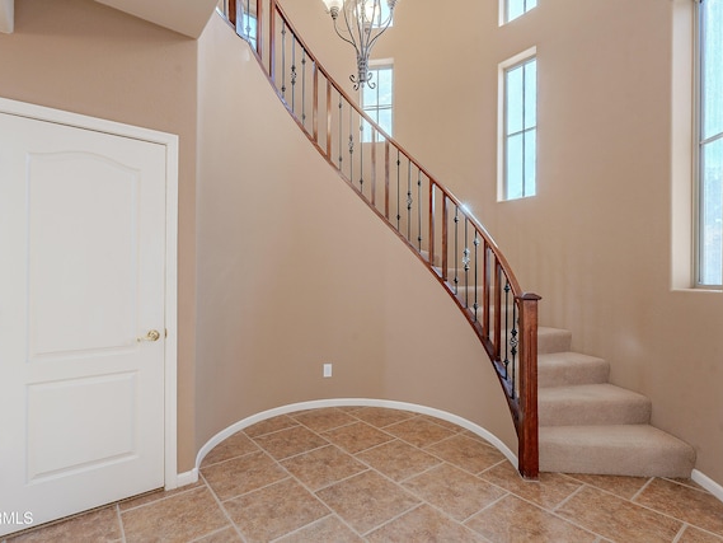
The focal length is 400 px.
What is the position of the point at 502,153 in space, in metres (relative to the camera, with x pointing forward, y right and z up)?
(4.64, 1.63, 1.37)

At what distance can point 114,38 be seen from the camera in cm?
218

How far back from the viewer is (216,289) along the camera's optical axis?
2993 mm

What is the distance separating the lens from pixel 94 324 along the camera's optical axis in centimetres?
216

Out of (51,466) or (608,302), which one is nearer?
(51,466)

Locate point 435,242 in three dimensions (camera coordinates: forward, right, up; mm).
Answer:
(5007, 922, 367)

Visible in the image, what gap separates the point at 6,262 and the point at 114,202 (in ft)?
1.91

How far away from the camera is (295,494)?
2394mm

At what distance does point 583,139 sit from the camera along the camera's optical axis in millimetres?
3727

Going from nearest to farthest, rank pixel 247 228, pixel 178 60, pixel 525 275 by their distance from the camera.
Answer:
pixel 178 60 < pixel 247 228 < pixel 525 275

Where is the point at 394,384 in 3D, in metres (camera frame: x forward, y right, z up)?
(3.94, 0.32, -1.12)

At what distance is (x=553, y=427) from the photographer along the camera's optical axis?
292 centimetres

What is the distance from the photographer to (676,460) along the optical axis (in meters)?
2.67

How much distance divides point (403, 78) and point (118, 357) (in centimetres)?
475

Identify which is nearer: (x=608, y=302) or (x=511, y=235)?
(x=608, y=302)

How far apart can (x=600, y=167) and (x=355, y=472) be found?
326 cm

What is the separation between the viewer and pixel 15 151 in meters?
1.92

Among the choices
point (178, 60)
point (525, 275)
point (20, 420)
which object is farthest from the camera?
point (525, 275)

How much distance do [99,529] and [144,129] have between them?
2.19 metres

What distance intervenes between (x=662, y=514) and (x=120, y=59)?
13.1 feet

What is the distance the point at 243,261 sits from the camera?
328cm

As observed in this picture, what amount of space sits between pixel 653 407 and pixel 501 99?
11.3ft

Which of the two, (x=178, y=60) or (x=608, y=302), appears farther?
(x=608, y=302)
